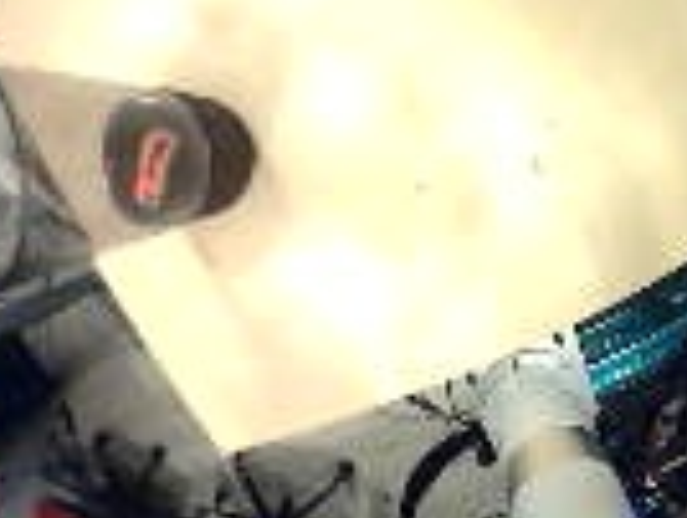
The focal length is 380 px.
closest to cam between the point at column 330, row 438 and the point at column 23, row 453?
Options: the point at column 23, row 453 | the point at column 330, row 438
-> the point at column 330, row 438
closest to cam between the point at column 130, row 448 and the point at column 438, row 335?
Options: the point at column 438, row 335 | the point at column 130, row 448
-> the point at column 438, row 335
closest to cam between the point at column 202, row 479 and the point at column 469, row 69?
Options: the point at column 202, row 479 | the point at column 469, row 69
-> the point at column 469, row 69
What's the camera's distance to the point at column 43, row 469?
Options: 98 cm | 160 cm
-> 160 cm
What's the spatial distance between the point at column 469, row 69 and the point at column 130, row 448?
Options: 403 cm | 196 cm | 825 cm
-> 196 cm
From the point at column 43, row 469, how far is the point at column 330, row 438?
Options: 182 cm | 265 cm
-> 182 cm
